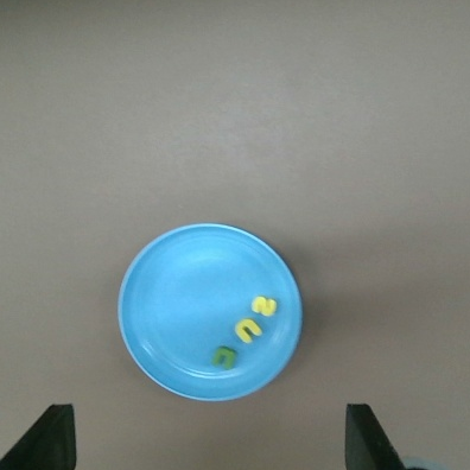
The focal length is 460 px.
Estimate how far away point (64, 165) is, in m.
0.508
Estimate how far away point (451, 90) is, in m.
0.480
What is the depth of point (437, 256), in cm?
50.1
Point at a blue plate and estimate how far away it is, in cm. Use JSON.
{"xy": [194, 283], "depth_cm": 51.3}
